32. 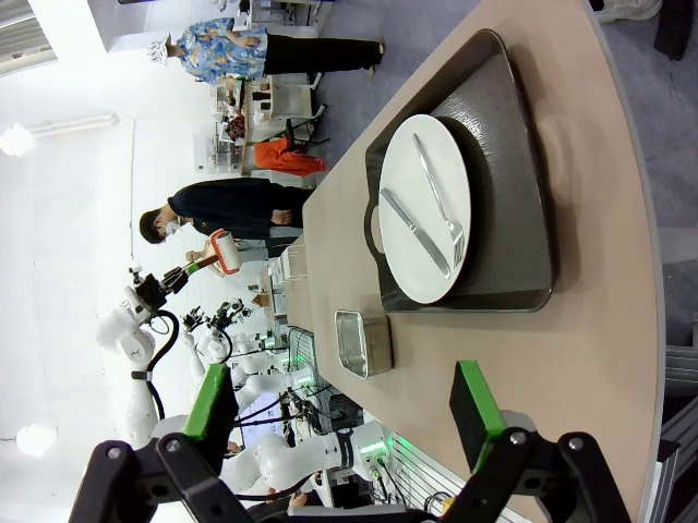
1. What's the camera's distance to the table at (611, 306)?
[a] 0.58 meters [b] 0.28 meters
b
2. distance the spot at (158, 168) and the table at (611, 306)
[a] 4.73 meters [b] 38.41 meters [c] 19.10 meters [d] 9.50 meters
a
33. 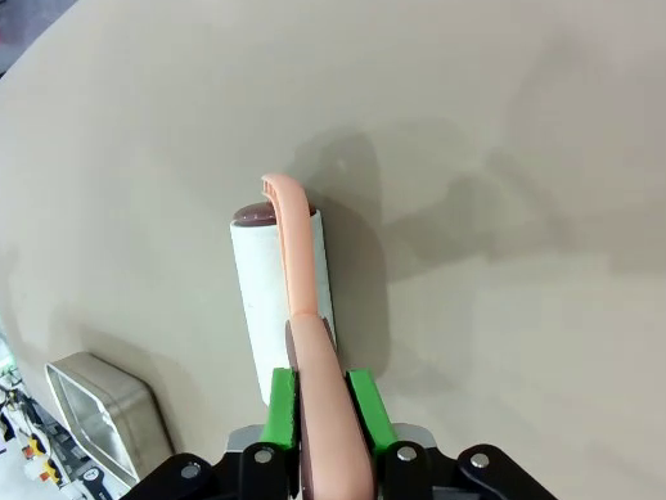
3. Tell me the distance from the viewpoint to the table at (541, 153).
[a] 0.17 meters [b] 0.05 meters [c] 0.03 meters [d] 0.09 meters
a
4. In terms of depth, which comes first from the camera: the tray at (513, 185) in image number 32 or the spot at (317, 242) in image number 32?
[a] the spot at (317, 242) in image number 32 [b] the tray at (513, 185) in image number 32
b
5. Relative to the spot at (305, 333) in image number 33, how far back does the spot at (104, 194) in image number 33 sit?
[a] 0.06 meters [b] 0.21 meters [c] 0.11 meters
b
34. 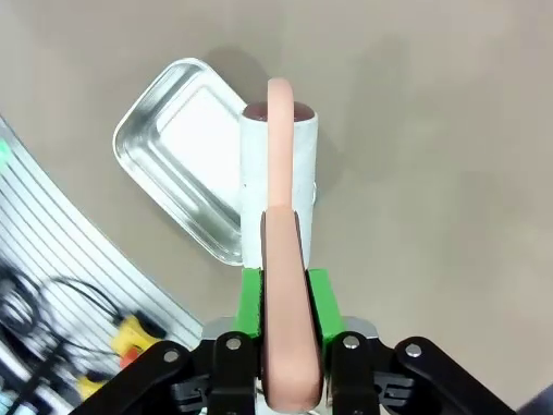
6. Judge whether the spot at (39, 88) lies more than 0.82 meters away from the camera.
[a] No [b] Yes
a
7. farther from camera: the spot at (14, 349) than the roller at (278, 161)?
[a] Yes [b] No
a
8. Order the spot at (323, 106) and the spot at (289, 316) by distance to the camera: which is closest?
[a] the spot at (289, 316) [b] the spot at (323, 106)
a
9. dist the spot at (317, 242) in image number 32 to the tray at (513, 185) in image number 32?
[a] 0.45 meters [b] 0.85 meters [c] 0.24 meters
b
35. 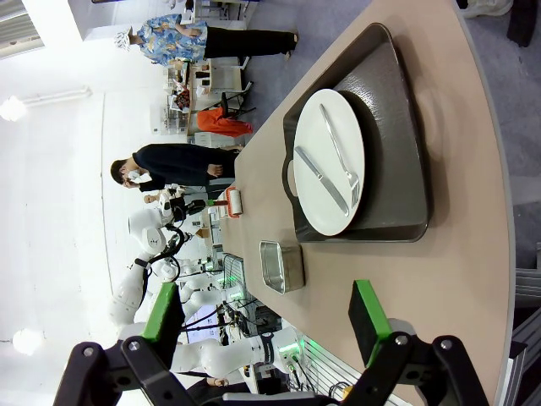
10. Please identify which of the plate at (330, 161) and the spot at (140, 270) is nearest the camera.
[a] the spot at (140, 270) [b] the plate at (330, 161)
b
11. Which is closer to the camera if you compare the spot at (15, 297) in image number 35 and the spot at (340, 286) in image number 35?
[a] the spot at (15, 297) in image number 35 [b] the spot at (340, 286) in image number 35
b
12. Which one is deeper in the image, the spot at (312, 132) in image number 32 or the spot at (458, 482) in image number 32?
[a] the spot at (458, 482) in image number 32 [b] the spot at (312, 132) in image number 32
b
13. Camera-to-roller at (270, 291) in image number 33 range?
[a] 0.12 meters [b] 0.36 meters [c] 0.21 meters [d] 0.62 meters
c
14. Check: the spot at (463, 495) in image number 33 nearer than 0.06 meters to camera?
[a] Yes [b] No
b
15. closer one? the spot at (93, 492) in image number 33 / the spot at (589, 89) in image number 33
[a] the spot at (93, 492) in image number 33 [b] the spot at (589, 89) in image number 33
b
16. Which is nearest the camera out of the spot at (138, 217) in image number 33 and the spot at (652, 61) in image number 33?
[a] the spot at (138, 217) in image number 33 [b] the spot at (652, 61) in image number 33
b
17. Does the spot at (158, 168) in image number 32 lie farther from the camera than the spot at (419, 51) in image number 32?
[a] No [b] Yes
b
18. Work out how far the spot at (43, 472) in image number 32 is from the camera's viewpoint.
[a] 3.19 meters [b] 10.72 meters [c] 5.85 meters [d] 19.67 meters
a
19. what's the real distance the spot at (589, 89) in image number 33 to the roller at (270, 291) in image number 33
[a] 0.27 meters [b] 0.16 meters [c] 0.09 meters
b
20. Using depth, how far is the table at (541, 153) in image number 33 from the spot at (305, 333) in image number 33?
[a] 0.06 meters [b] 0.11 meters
b
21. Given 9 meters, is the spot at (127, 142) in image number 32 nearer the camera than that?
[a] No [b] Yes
b
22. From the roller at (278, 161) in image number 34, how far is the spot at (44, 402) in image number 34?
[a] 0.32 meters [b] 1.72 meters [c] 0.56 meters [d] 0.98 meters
d
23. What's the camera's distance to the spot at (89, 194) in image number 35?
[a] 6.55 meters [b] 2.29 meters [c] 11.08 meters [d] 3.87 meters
d
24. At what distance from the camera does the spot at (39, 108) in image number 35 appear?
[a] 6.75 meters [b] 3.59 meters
b
